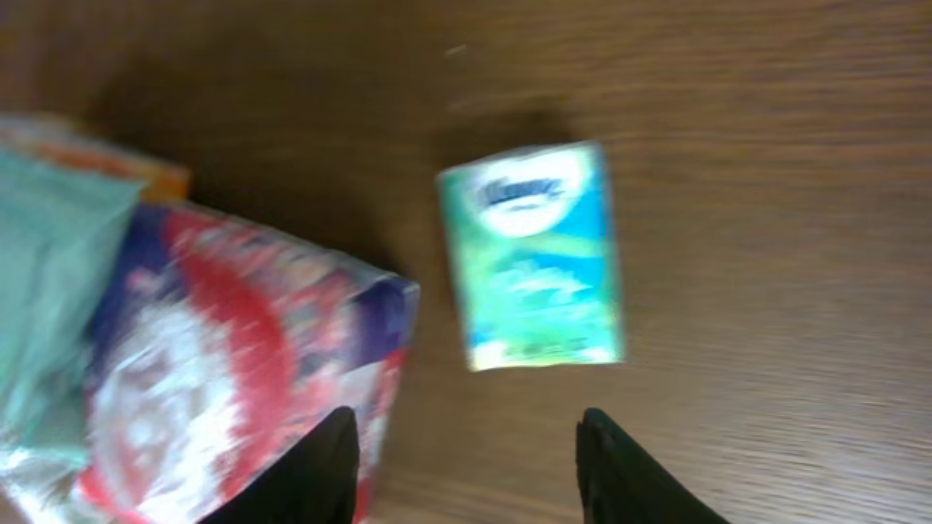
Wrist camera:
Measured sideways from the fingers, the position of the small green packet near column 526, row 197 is 2.1 centimetres to the right.
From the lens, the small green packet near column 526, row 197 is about 16.0 centimetres away.
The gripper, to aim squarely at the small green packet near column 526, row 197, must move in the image up.
